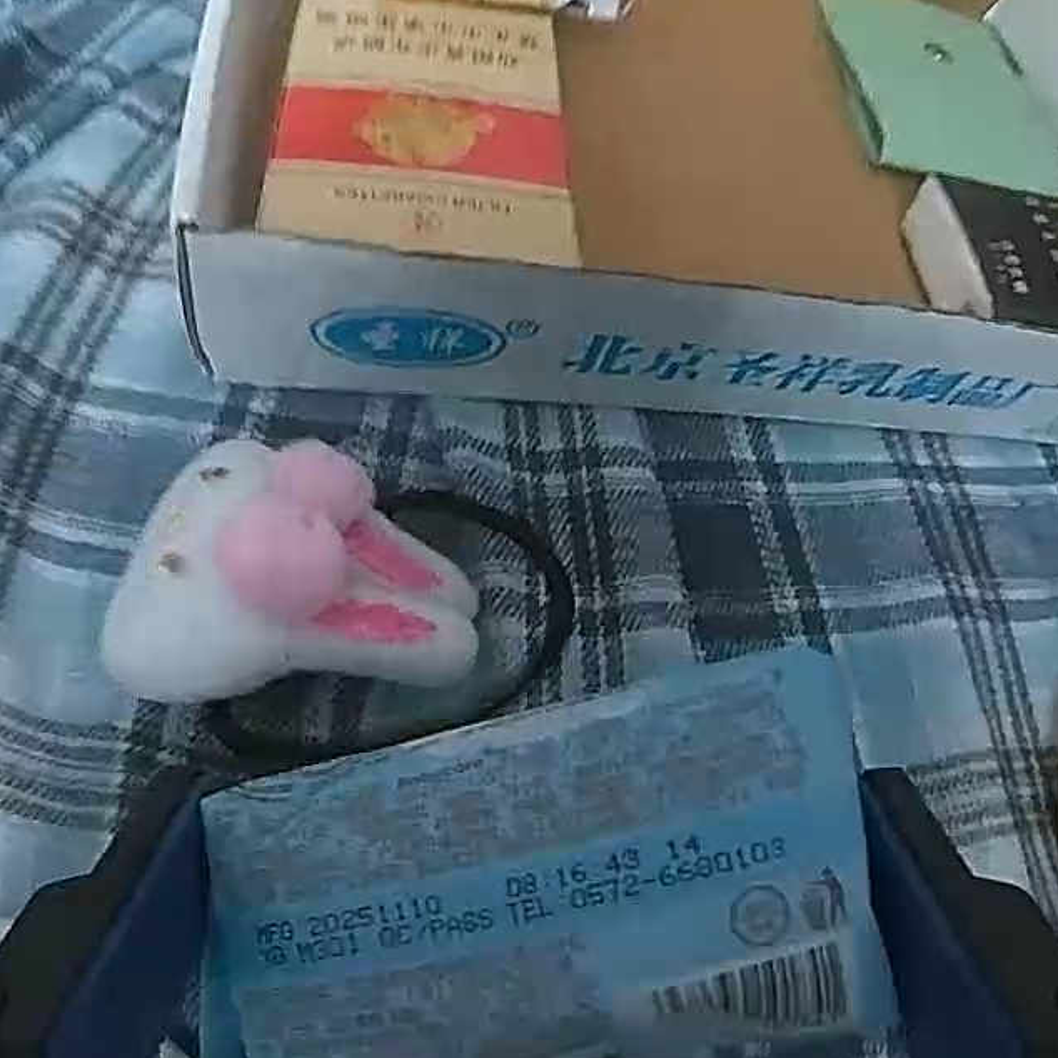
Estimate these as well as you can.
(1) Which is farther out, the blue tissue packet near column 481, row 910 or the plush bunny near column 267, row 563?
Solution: the plush bunny
